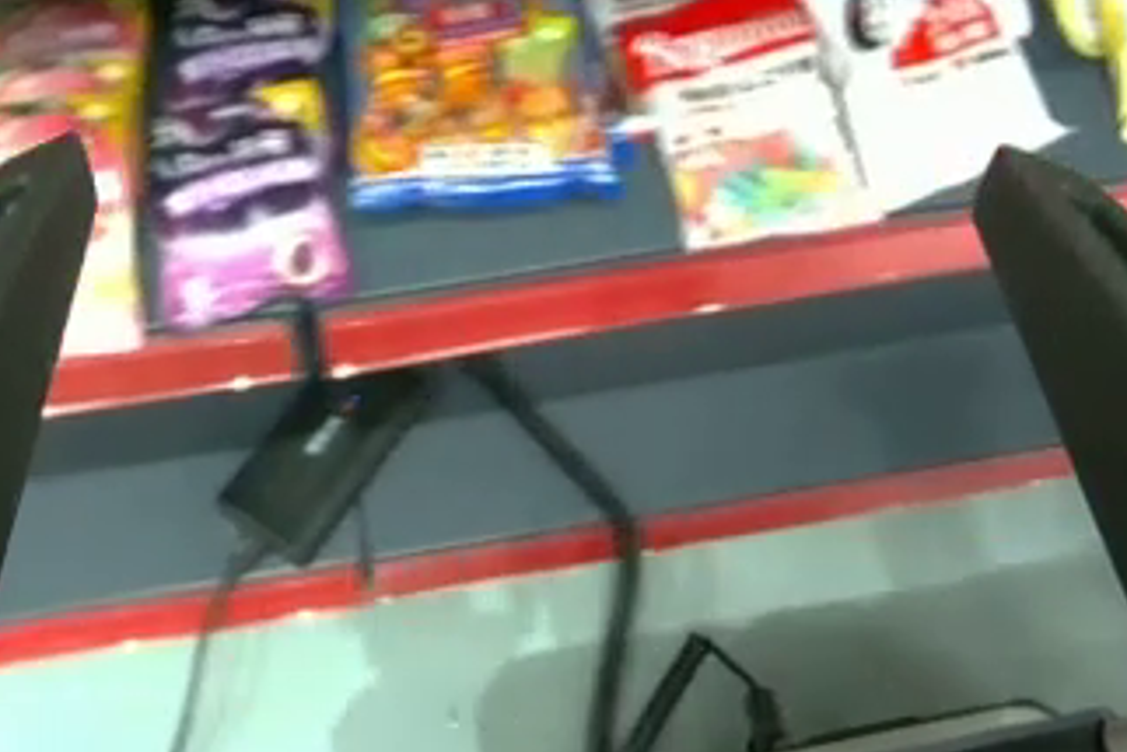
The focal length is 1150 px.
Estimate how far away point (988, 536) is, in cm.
110.6
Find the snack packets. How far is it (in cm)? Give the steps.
Location: (460, 57)
Endpoints: (347, 66), (599, 50)
Span in the image = sqrt((599 - 347)**2 + (66 - 50)**2) = 253 px
Real span ~ 16.5 cm
Distance from the camera = focal length * real span / span in the image = 1150 * 16.5 / 253 = 75.0 cm
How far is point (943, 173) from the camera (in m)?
0.73
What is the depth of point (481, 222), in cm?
71.6
